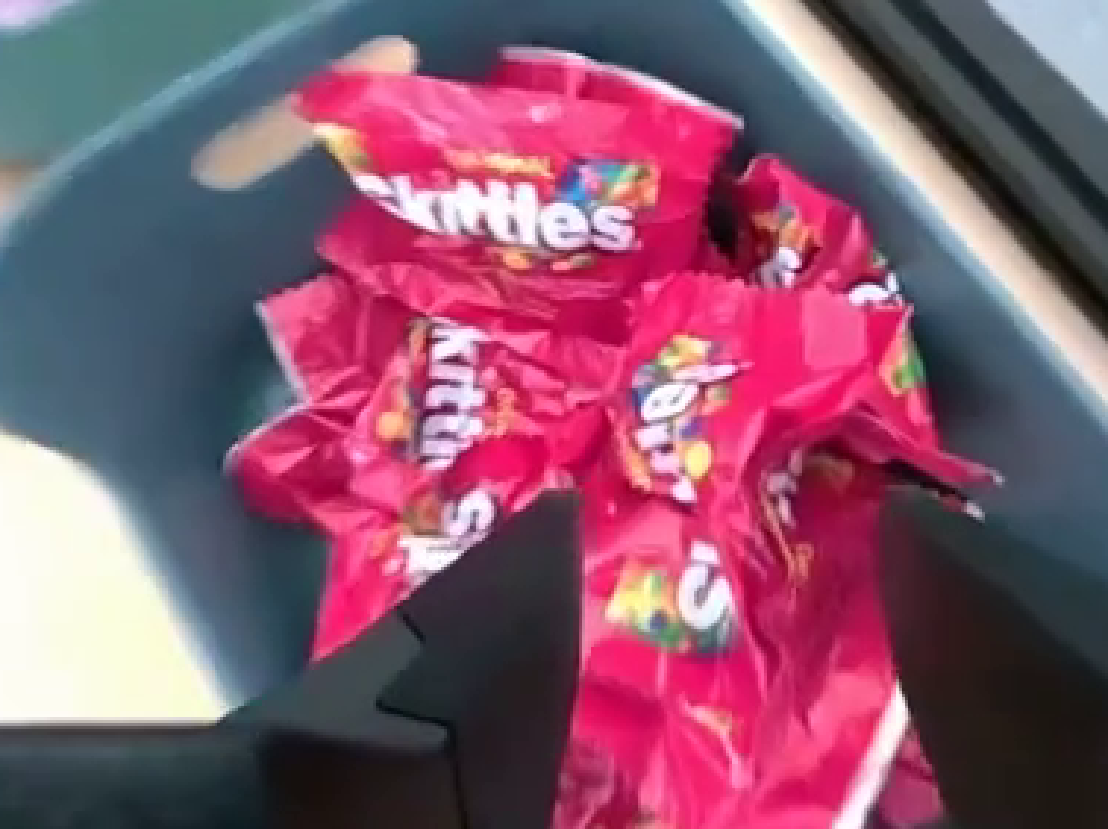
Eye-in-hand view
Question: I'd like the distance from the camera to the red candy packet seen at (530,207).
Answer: about 17.1 centimetres

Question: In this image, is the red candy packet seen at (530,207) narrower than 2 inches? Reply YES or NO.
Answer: NO

